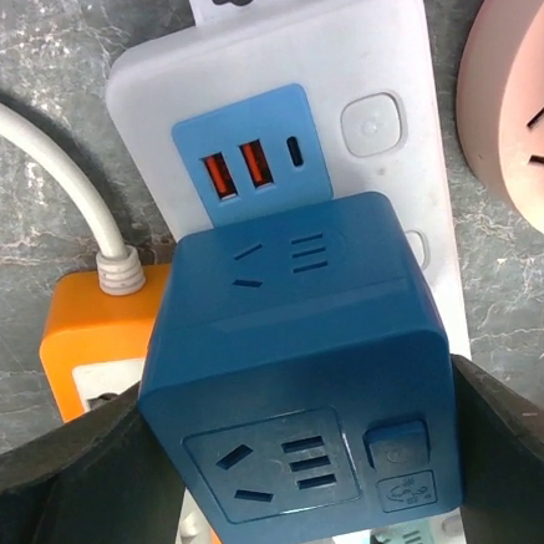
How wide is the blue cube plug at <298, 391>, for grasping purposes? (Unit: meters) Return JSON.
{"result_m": 0.058}
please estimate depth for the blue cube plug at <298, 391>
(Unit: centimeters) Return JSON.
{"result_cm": 10.3}
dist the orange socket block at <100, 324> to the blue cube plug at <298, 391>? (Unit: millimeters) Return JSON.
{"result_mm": 83}
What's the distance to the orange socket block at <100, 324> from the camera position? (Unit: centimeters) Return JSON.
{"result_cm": 15.8}
